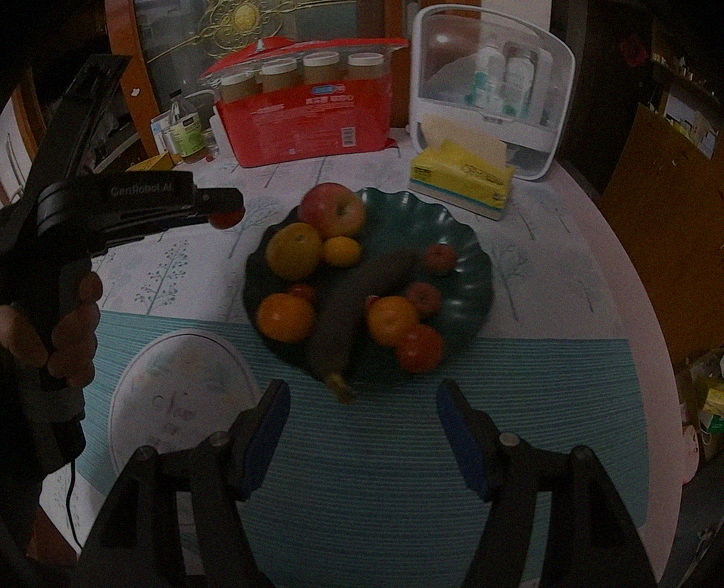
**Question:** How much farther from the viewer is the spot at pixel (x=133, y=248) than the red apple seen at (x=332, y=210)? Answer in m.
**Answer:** About 0.084 m.

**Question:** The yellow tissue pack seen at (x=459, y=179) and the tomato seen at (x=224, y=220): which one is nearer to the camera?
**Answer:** That would be the tomato.

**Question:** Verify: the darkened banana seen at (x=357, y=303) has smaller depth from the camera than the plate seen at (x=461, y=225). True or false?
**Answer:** true

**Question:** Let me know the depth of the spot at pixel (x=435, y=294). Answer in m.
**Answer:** Maybe 0.227 m.

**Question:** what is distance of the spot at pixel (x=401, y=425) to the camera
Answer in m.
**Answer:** Depth: 0.200 m.

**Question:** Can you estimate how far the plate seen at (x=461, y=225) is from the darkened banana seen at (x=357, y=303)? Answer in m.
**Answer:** Close to 0.155 m.

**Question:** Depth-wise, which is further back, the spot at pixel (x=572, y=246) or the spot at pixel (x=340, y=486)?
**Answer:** I'd go with the spot at pixel (x=572, y=246).

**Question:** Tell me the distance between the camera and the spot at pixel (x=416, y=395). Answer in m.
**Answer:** That's 0.212 m.

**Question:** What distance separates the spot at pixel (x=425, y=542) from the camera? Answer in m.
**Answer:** Depth: 0.147 m.

